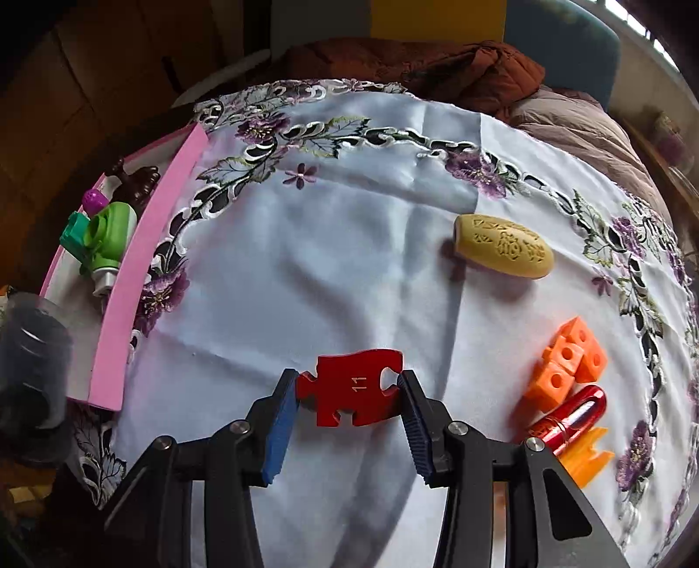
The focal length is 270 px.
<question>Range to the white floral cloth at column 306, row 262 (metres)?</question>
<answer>0.16</answer>
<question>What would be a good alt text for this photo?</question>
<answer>Two gripper fingers hold a small red piece over a flower-embroidered cloth with colorful objects scattered around.</answer>
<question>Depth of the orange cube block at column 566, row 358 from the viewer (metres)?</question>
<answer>0.12</answer>
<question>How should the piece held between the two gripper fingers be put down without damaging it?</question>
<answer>Lower it gently, then open the fingers.</answer>
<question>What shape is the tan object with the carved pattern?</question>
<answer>It is a rounded, elongated shape, like a small barrel or an oval bar.</answer>
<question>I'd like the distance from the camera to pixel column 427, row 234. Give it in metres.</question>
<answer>0.17</answer>
